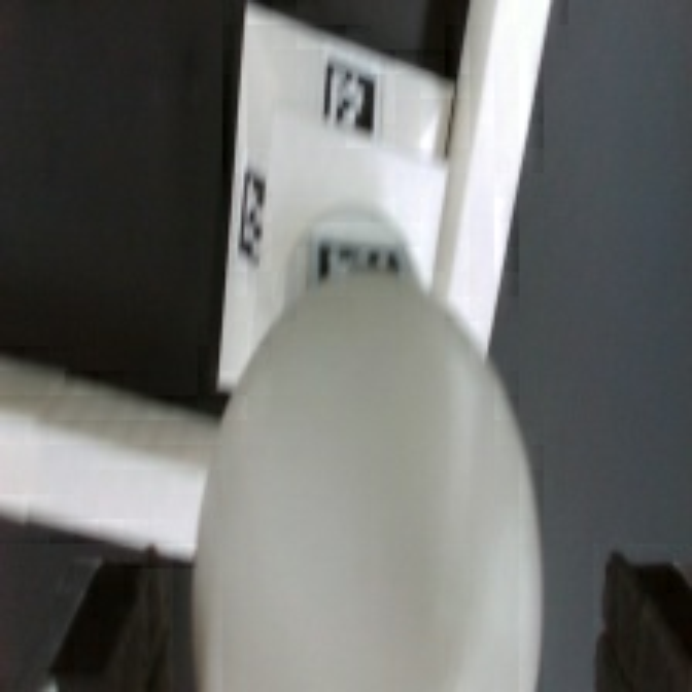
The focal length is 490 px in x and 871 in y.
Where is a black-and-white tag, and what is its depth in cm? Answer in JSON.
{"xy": [350, 91], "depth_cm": 20.0}
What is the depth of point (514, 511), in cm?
7.8
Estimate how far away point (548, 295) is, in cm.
23.2
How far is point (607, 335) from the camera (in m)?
0.24
